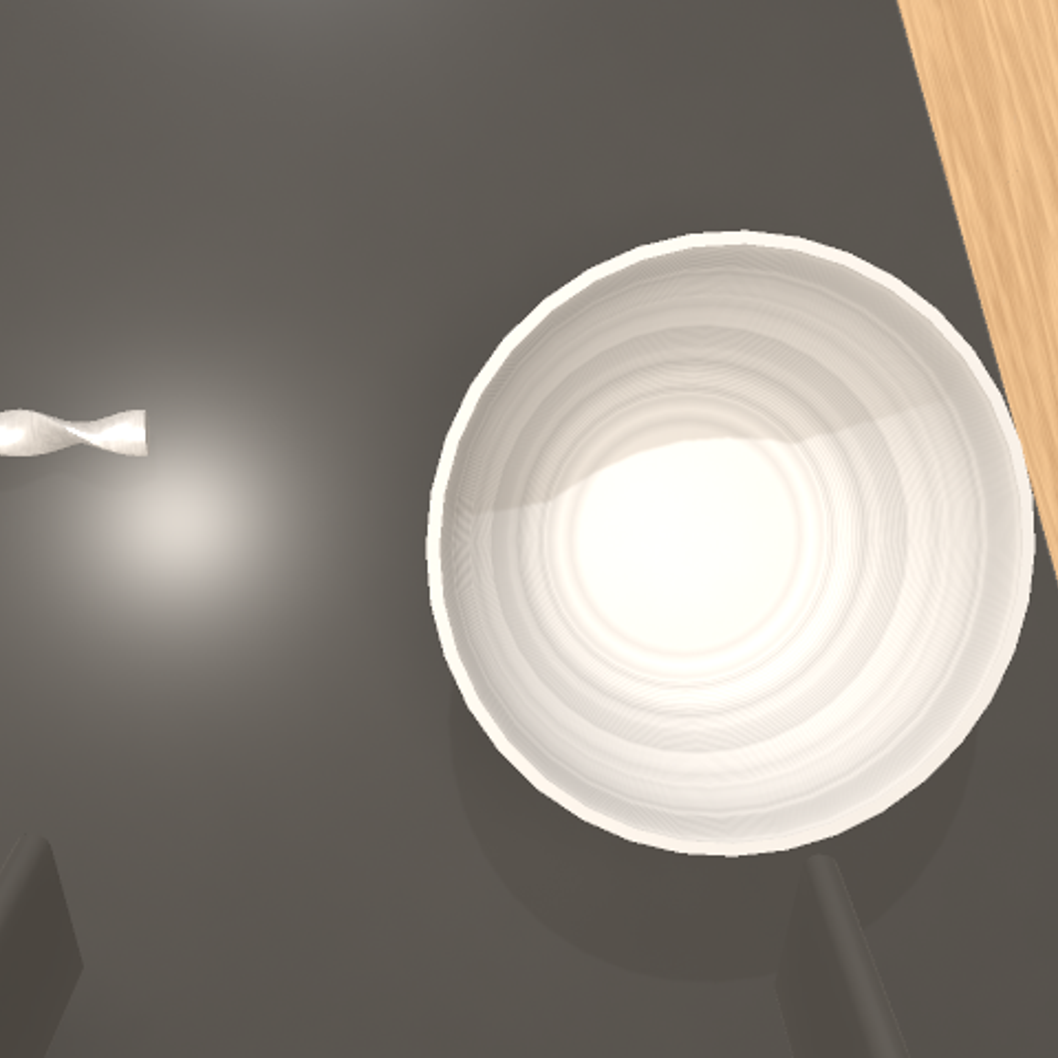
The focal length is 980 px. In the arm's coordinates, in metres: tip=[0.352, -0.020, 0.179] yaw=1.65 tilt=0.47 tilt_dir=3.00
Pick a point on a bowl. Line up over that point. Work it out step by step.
Bowl: pixel (730, 543)
Spot straight below the gripper: (403, 655)
Offset right in the picture ≈ 0.089 m
Offset up in the picture ≈ 0.032 m
Picture right, in the arm's axes = (cos(yaw), sin(yaw)) = (cos(1.65), sin(1.65)) = (-0.079, 0.997)
Picture up, in the arm's axes = (-sin(yaw), cos(yaw)) = (-0.997, -0.079)
Move = offset right × picture right + offset up × picture up = 0.089 × (-0.079, 0.997) + 0.032 × (-0.997, -0.079) = (-0.039, 0.086) m
Goal = tip + move = (0.352, -0.020) + (-0.039, 0.086) = (0.313, 0.066) m
Length of the move = √((-0.039)² + 0.086²) = 0.094 m
Lined up to begin with (within 0.02 m)? 0.094 ≥ 0.02, so no
